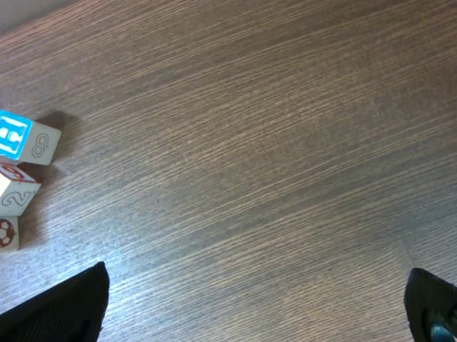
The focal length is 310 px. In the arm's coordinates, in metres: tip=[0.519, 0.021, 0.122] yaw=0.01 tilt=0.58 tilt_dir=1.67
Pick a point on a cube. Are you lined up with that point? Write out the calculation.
Cube: pixel (22, 139)
Spot straight below the gripper: (267, 244)
Error right in the image: about -0.173 m
Error up in the image: about 0.073 m
Image right, in the arm's axes = (cos(yaw), sin(yaw)) = (cos(0.01), sin(0.01)) = (1.000, 0.010)
Image up, in the arm's axes = (-sin(yaw), cos(yaw)) = (-0.010, 1.000)
Move = error right * image right + error up * image up = -0.173 * (1.000, 0.010) + 0.073 * (-0.010, 1.000) = (-0.174, 0.071) m
New position = tip + move = (0.519, 0.021) + (-0.174, 0.071) = (0.345, 0.092) m
Distance to move = sqrt((-0.174)^2 + 0.071^2) = 0.188 m
Lined up (within 0.02 m)? 0.188 >= 0.02, so no
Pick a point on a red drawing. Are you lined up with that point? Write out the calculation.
Red drawing: pixel (0, 232)
Spot straight below the gripper: (267, 244)
Error right in the image: about -0.195 m
Error up in the image: about 0.007 m
Image right, in the arm's axes = (cos(yaw), sin(yaw)) = (cos(0.01), sin(0.01)) = (1.000, 0.010)
Image up, in the arm's axes = (-sin(yaw), cos(yaw)) = (-0.010, 1.000)
Move = error right * image right + error up * image up = -0.195 * (1.000, 0.010) + 0.007 * (-0.010, 1.000) = (-0.195, 0.005) m
New position = tip + move = (0.519, 0.021) + (-0.195, 0.005) = (0.324, 0.026) m
Distance to move = sqrt((-0.195)^2 + 0.005^2) = 0.195 m
Lined up (within 0.02 m)? 0.195 >= 0.02, so no
